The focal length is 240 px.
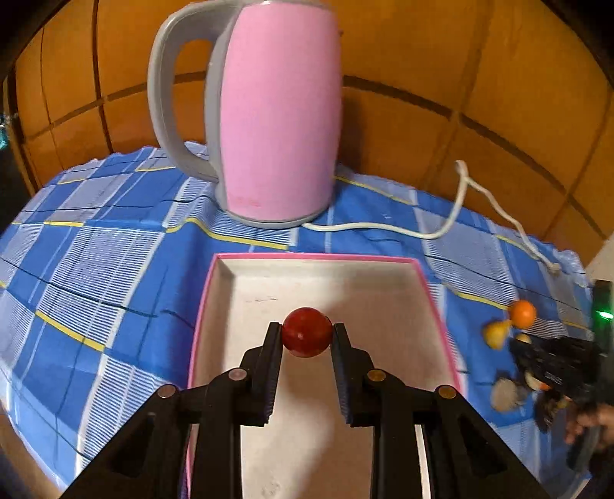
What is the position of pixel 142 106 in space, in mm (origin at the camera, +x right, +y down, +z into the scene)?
(-347, -343, 324)

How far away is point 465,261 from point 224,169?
12.51 inches

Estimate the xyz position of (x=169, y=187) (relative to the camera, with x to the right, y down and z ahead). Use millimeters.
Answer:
(-200, -118, 292)

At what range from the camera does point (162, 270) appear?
0.687ft

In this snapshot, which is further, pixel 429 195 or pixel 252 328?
pixel 429 195

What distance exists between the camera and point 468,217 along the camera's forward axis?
339 mm

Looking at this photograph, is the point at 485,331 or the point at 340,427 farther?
the point at 485,331

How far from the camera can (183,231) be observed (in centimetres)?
22.1

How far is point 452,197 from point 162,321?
48.3cm

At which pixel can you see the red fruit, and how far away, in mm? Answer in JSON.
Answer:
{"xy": [306, 331], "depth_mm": 109}

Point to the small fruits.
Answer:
(507, 395)

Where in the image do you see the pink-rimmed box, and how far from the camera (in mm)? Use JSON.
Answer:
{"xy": [396, 307], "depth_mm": 207}

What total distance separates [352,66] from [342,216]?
0.238m

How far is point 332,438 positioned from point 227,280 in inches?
6.12

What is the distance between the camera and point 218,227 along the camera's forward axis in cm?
25.2

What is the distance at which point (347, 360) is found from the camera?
8.7 centimetres

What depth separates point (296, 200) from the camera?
0.235m

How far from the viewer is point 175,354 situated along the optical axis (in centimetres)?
14.1

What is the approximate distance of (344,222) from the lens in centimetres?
27.3
